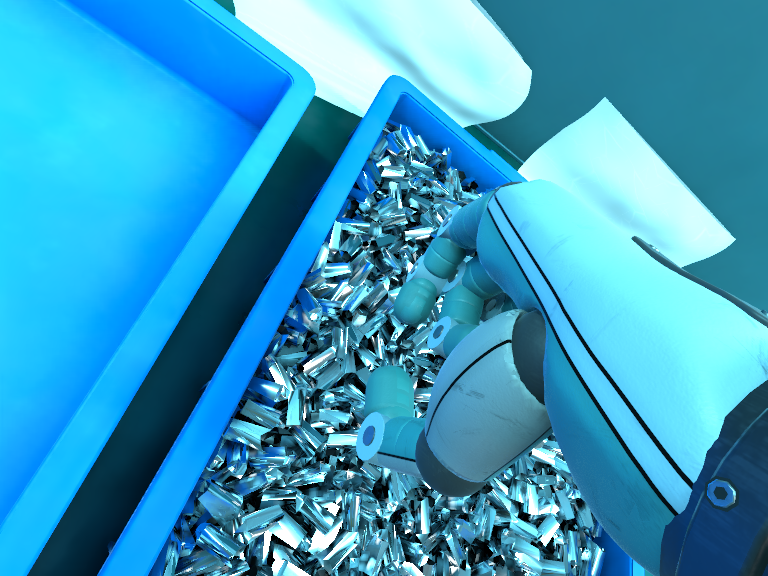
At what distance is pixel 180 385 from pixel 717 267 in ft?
1.923

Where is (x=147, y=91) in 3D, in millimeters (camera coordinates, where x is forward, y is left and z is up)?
(269, 145, 120)

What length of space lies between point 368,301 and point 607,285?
0.604 ft

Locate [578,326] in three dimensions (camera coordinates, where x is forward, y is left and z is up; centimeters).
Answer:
(8.3, -3.7, -0.7)

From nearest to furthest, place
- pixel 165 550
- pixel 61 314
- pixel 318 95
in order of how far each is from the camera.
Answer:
pixel 165 550, pixel 61 314, pixel 318 95

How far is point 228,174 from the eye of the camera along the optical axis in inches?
11.01

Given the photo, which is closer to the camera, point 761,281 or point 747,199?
point 747,199

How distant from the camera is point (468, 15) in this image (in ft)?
1.155

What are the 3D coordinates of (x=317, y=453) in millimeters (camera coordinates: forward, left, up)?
(210, 32, -79)

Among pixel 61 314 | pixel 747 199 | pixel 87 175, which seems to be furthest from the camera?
pixel 747 199

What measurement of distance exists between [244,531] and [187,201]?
0.180 metres

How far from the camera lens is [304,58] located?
35.3cm

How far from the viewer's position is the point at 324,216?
0.238 metres

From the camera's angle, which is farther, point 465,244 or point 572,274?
point 465,244

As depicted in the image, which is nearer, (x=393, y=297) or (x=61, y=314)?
(x=61, y=314)

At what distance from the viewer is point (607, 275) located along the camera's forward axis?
87 millimetres

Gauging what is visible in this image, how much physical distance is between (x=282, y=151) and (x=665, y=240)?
42.6 cm

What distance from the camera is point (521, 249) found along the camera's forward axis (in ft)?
0.361

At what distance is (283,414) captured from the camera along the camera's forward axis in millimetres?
211

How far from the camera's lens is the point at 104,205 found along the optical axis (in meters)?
0.234

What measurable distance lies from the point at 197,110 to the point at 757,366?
307 millimetres

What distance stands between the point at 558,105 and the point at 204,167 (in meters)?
0.323

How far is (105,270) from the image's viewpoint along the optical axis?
0.735ft
